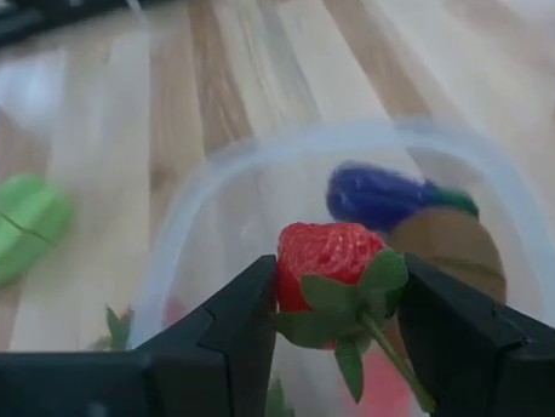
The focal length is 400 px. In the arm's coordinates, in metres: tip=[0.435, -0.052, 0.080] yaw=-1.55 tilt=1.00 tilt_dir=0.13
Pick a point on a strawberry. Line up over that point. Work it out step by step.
Strawberry: pixel (330, 251)
Going straight down, the gripper lands at: (337, 268)
Offset right in the image ≈ 0.000 m
Offset up in the image ≈ -0.005 m, after correcting for the viewing angle (in raw pixels, the point is above the landing spot)
Image right, in the arm's axes = (cos(yaw), sin(yaw)) = (cos(-1.55), sin(-1.55)) = (0.021, -1.000)
Image up, in the arm's axes = (-sin(yaw), cos(yaw)) = (1.000, 0.021)
Move = offset right × image right + offset up × image up = 0.000 × (0.021, -1.000) + (-0.005) × (1.000, 0.021) = (-0.005, 0.000) m
New position = tip + move = (0.435, -0.052) + (-0.005, 0.000) = (0.430, -0.052) m
Length of the move = √((-0.005)² + 0.000²) = 0.005 m
Lined up before the move (within 0.02 m)? 0.005 < 0.02, so yes
